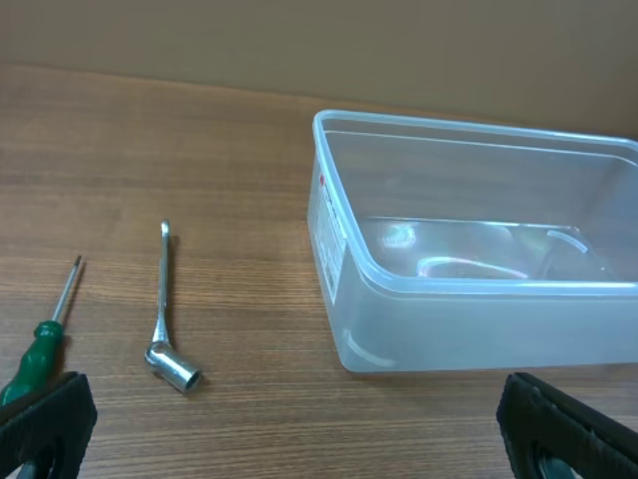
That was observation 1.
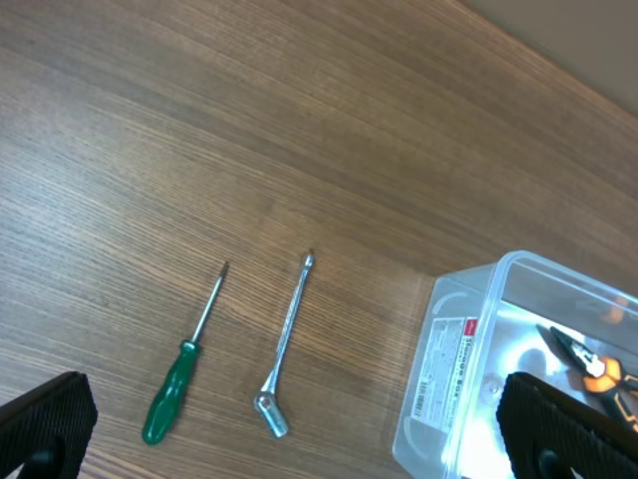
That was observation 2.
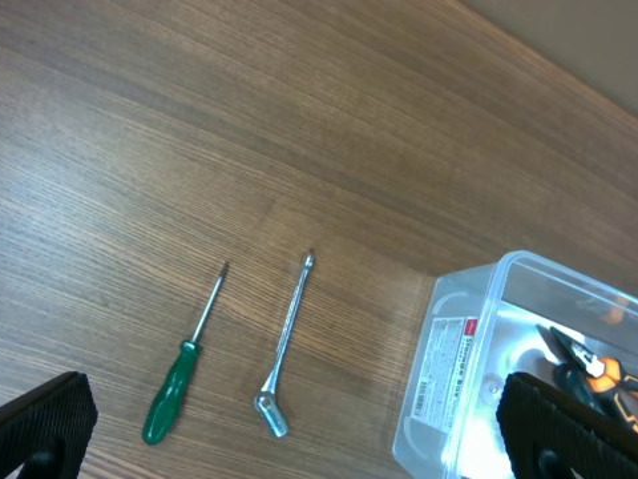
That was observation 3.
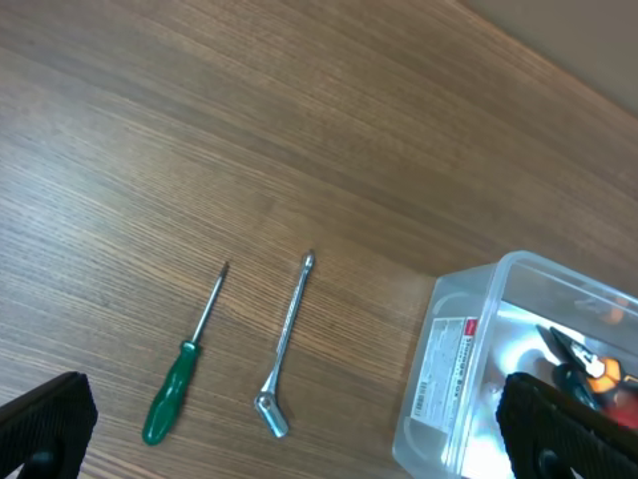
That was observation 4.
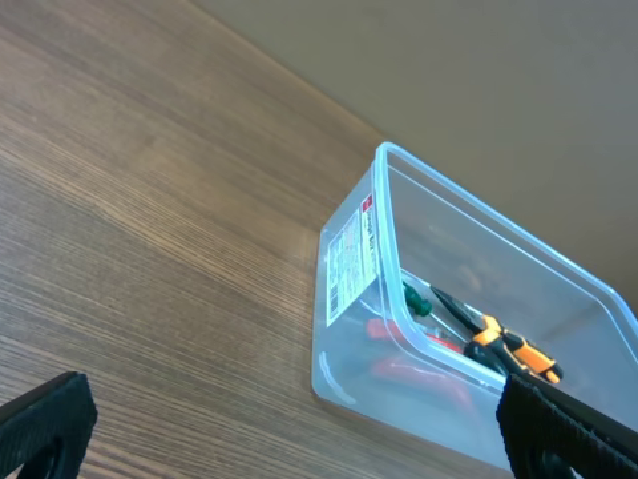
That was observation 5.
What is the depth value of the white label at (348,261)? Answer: About 29.6 cm.
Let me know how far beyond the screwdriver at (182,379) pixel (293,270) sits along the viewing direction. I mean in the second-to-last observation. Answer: About 4.9 cm.
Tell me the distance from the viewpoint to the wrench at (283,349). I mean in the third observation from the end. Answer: About 33.9 cm.
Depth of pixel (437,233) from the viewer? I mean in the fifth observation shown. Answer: About 38.8 cm.
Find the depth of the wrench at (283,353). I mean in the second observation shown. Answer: About 34.1 cm.
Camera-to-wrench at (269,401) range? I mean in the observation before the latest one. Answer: About 32.5 cm.
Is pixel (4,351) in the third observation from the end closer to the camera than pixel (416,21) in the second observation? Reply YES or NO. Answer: YES.
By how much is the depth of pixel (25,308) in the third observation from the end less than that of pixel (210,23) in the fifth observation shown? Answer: 23.6 cm.
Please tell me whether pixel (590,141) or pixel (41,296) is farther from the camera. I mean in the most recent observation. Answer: Pixel (590,141).
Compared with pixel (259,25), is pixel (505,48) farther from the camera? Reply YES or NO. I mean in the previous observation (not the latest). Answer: YES.
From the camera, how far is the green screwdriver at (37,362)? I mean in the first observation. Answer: About 23.2 cm.
